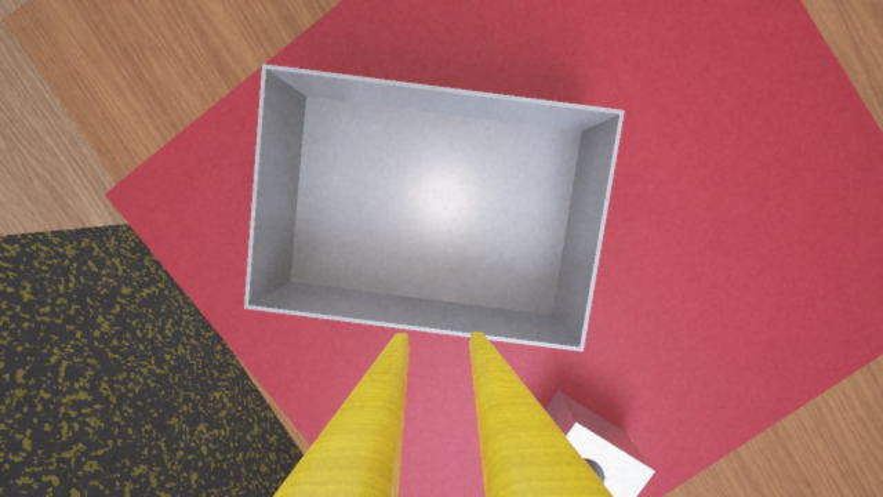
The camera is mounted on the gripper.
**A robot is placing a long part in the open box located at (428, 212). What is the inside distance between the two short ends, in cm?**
18.1

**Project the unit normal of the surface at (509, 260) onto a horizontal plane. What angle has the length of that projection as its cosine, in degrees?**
90

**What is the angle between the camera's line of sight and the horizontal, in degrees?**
83

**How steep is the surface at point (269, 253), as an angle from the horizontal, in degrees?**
90

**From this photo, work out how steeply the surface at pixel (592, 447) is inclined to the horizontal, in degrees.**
0

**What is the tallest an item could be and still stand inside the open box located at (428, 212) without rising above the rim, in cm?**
6.5

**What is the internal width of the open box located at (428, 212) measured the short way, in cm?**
12.4

